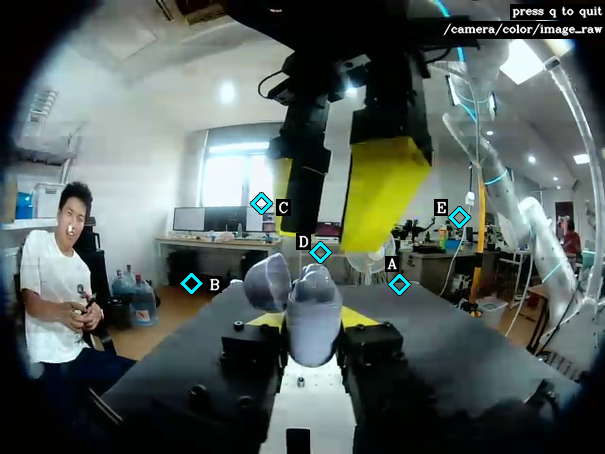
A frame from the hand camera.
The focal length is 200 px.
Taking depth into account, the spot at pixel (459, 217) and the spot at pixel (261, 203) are 3.12 m apart.
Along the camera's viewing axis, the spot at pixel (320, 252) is 2.46 m out.
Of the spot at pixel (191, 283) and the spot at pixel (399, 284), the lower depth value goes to the spot at pixel (399, 284).
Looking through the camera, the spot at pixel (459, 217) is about 2.49 m away.
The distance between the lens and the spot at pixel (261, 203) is 2.92 m.
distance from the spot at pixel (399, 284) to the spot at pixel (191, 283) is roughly 2.91 m
